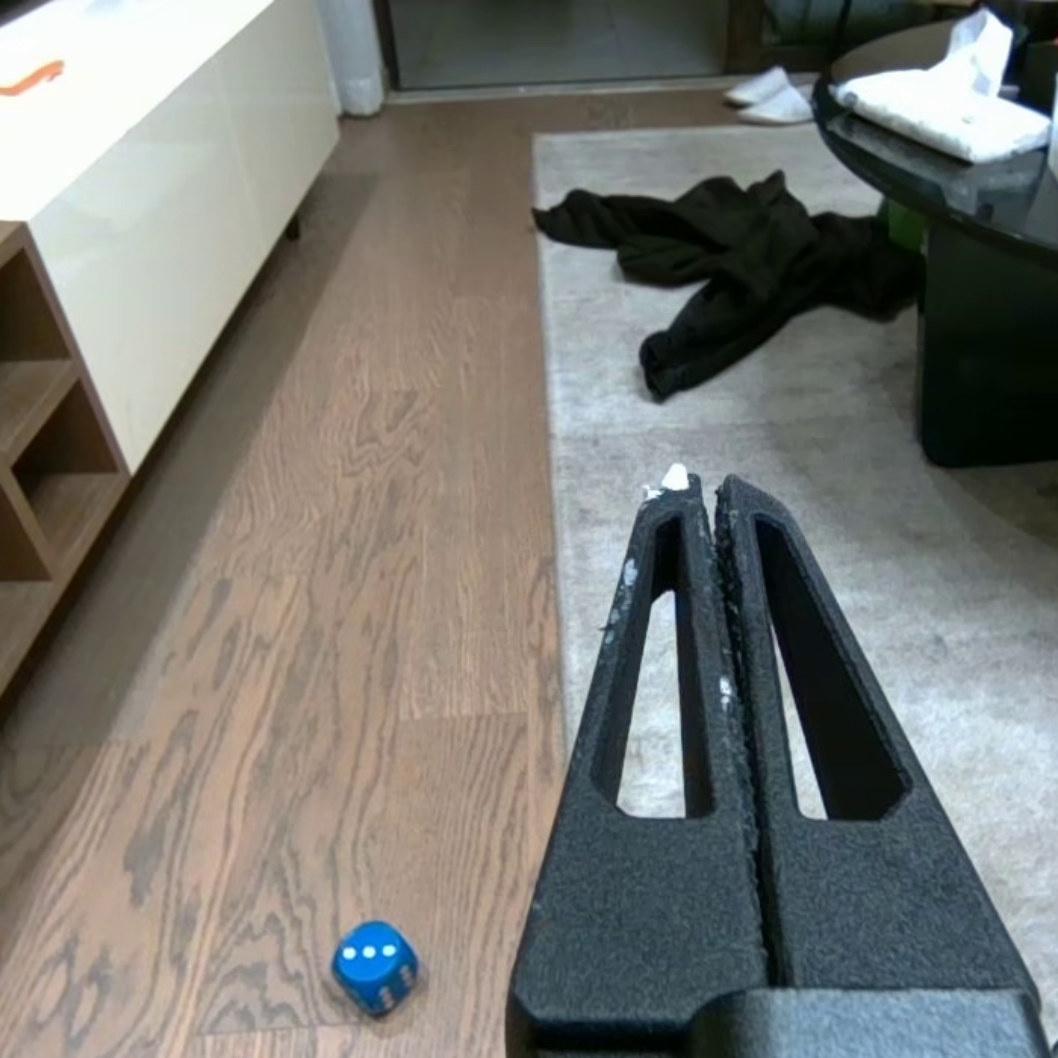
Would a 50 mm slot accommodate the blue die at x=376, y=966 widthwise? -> no
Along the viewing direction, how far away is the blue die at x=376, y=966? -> approx. 720 mm
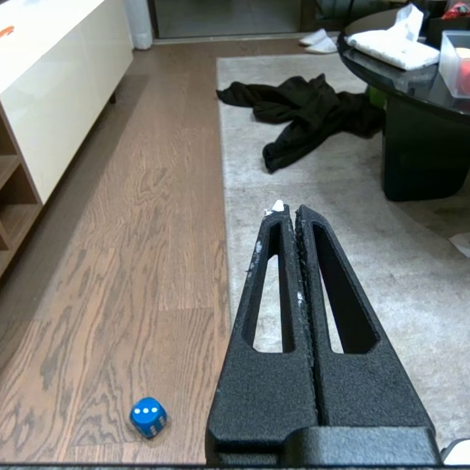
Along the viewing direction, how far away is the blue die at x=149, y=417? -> approx. 720 mm
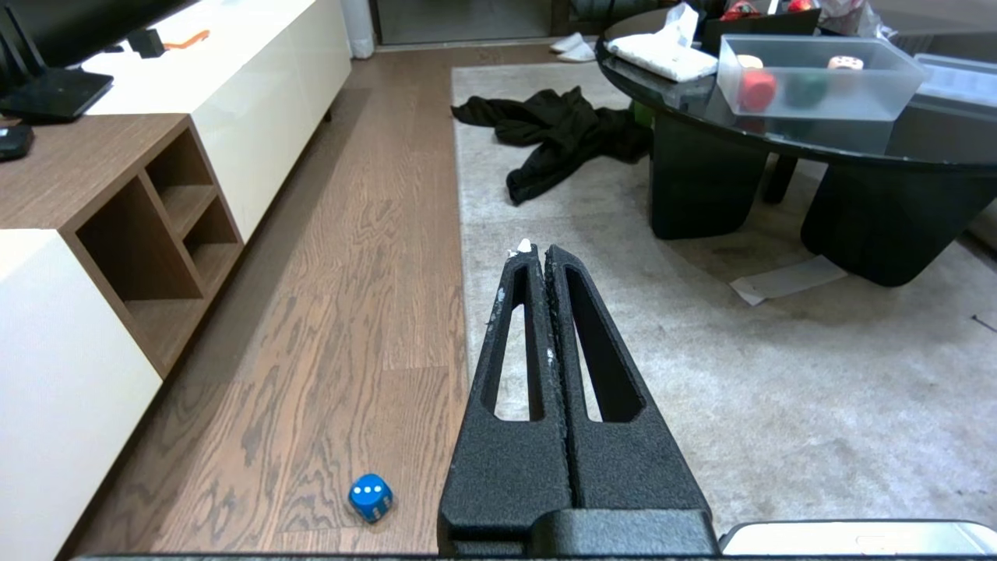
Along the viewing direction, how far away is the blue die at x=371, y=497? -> approx. 720 mm
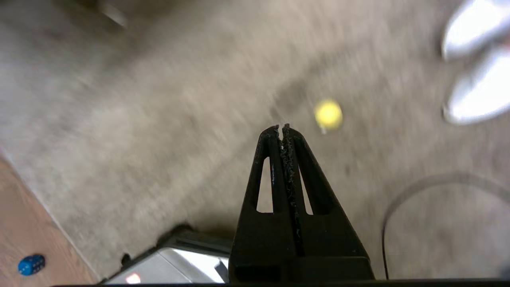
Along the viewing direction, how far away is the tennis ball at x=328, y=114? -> approx. 608 mm
